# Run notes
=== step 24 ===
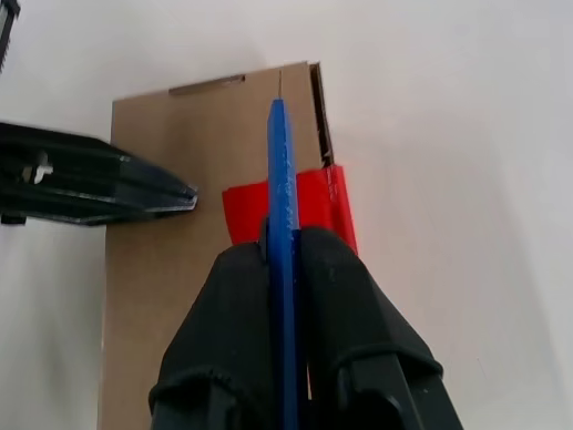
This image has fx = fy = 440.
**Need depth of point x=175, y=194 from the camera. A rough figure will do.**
It's roughly 15 centimetres from the lens.

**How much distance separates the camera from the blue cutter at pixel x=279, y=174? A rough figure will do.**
10 centimetres or so.

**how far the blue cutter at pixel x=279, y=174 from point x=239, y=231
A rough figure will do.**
That's roughly 6 centimetres.

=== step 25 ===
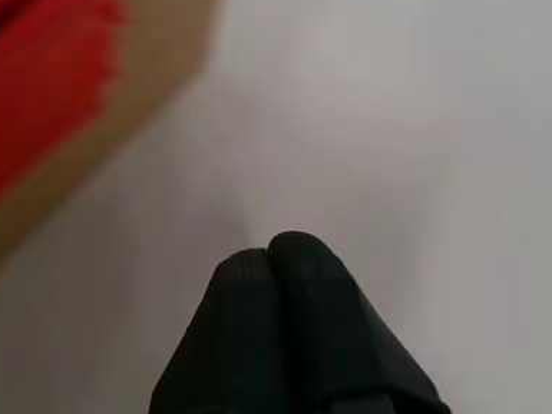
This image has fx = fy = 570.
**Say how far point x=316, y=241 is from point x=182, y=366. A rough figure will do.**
Approximately 3 centimetres.

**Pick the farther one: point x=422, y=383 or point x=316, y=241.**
That's point x=316, y=241.

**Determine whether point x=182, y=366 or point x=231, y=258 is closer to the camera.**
Should be point x=182, y=366.

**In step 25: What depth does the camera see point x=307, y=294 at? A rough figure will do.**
Its depth is about 7 centimetres.

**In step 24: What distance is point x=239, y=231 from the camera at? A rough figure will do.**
Roughly 15 centimetres.

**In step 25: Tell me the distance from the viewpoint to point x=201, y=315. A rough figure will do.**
Looks like 7 centimetres.

